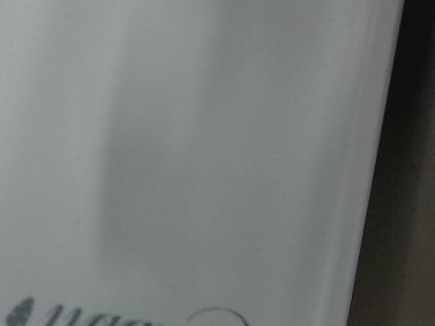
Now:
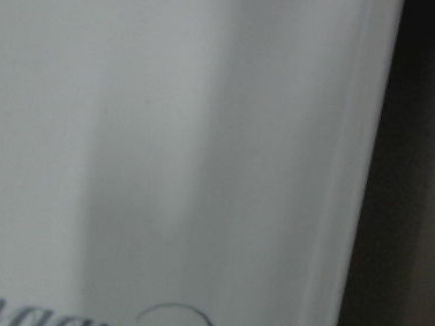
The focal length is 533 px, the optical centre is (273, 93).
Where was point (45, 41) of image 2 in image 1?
[107, 99]
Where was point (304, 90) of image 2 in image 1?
[315, 134]
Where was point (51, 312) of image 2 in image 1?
[118, 317]
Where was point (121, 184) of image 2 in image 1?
[172, 213]
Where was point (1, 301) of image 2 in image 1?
[78, 309]
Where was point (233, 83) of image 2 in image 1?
[259, 130]
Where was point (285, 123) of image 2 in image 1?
[301, 160]
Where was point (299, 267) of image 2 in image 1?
[315, 276]
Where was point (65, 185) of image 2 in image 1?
[126, 215]
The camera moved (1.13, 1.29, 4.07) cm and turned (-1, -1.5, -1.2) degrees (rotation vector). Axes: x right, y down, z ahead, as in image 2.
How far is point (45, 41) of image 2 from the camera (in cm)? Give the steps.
In image 1: (107, 99)
Lens distortion: small
Corrected for the turn = (107, 99) rotated by (1, 1.5, 1.2) degrees = (122, 86)
Parallax in x = 122 - 45 = 77 px
Pixels from centre = 122 - 273 = -151 px
Depth = (focal length * move right - pixels from centre * move ahead) / parallax = (533 * 1.13 - (-151) * 4.07) / 77 = (602.29 - (-614.57)) / 77 = 1216.86 / 77 = 15.8 cm
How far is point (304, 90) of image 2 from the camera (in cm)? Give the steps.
In image 1: (315, 134)
Lens distortion: small
Corrected for the turn = (315, 134) rotated by (1, 1.5, 1.2) degrees = (328, 126)
Parallax in y = 126 - 90 = 36 px
Pixels from centre = 126 - 93 = 33 px
Depth = (focal length * move down - pixels from centre * move ahead) / parallax = (533 * 1.29 - 33 * 4.07) / 36 = (687.57 - 134.31) / 36 = 553.26 / 36 = 15.4 cm
